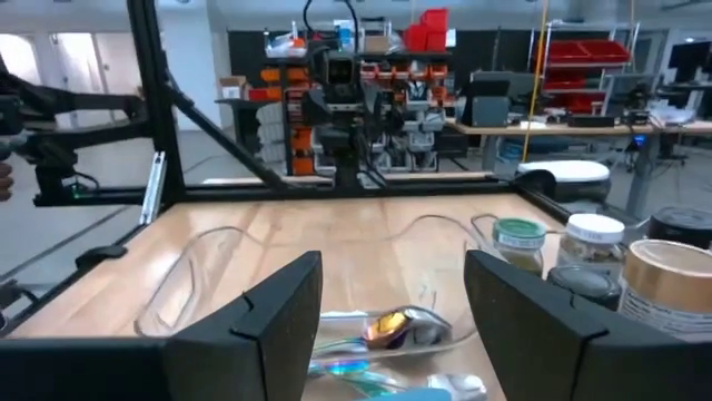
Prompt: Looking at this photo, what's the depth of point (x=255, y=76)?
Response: 3.465 m

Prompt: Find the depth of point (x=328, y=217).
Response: 0.556 m

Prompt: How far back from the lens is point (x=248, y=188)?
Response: 0.671 m

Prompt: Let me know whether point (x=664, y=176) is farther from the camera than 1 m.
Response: Yep

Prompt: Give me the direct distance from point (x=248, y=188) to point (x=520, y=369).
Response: 0.644 m

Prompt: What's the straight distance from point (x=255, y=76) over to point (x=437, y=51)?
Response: 1.895 m

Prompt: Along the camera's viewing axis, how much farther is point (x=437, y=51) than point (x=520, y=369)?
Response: 2.272 m

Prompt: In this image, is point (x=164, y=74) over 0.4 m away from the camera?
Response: Yep

